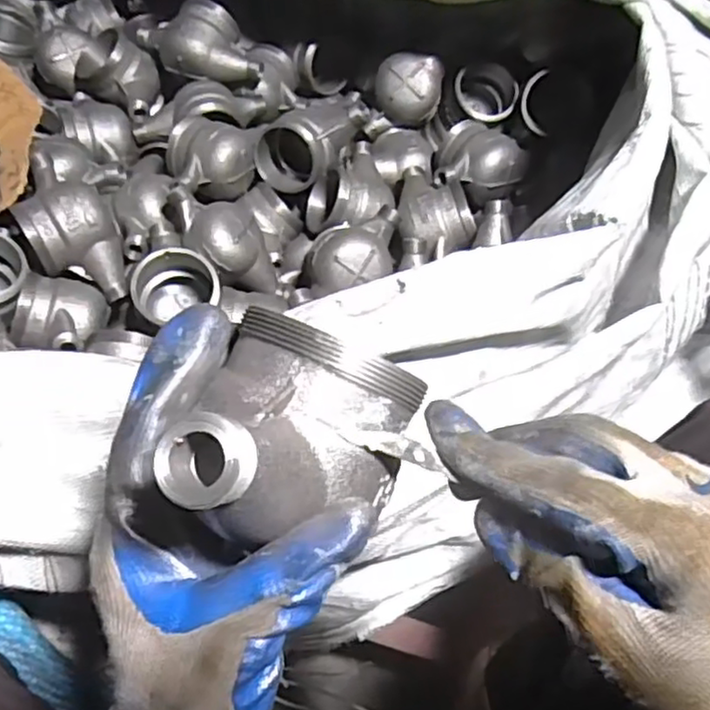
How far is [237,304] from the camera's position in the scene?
64.9 cm

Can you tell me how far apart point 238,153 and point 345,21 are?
0.275 m

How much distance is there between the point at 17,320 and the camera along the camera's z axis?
24.37 inches

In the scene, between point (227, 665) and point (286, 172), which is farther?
point (286, 172)

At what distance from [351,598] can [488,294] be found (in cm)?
30.5

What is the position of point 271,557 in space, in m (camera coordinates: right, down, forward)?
(-0.026, 0.064, 0.215)

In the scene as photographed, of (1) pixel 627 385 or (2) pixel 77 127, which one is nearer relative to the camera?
(1) pixel 627 385

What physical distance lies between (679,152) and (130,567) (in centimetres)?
57.2

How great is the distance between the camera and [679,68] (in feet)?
1.935

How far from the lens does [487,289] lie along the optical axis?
42.1 cm

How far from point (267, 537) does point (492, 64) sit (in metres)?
0.729

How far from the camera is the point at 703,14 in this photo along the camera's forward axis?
0.605 meters

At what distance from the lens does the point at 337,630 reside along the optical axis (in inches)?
23.65

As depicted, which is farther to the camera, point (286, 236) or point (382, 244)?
point (286, 236)

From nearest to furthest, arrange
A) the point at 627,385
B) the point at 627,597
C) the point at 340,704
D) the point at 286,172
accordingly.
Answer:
the point at 627,597
the point at 627,385
the point at 340,704
the point at 286,172

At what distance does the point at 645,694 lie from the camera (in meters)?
0.204

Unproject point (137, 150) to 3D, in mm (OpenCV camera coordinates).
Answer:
(-258, -242, 806)

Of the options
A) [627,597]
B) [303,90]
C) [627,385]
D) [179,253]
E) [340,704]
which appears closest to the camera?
[627,597]

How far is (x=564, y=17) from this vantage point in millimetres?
714

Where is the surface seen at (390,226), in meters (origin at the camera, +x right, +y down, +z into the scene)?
(0.035, -0.129, 0.683)

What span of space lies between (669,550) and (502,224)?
20.74 inches

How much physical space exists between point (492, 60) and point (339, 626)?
63.8 cm

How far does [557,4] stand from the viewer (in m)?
0.713
